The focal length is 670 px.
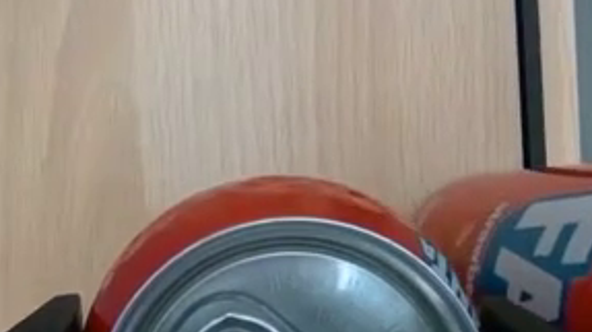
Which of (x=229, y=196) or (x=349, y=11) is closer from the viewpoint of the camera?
(x=229, y=196)

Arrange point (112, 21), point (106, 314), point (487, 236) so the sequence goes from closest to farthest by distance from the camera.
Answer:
point (106, 314) → point (487, 236) → point (112, 21)

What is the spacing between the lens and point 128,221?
20.1 centimetres

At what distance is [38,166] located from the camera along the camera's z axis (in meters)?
0.197

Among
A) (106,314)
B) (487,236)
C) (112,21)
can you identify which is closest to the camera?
(106,314)

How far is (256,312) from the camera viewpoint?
85mm

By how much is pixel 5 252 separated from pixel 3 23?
0.070 m

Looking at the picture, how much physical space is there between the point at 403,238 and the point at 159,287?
3.3 centimetres

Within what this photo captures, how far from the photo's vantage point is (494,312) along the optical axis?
10.0 cm

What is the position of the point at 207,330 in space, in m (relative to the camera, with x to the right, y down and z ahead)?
(-0.011, 0.021, 0.084)

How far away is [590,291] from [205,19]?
13.8 centimetres

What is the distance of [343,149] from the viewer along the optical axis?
0.215 meters

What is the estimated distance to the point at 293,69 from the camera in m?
0.214

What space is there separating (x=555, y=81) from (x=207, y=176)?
13.3 cm

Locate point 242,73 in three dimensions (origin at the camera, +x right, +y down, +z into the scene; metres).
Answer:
(-0.017, -0.029, 0.211)

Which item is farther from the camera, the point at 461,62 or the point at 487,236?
the point at 461,62

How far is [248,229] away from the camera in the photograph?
0.085 metres

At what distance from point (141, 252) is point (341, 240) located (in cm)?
2.7

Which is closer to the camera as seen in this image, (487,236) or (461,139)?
(487,236)

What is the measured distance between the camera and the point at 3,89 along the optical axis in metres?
0.197

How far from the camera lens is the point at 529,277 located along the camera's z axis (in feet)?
0.440

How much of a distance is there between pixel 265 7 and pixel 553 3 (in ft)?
0.364

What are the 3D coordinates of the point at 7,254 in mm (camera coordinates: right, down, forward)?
(-88, 27, 194)
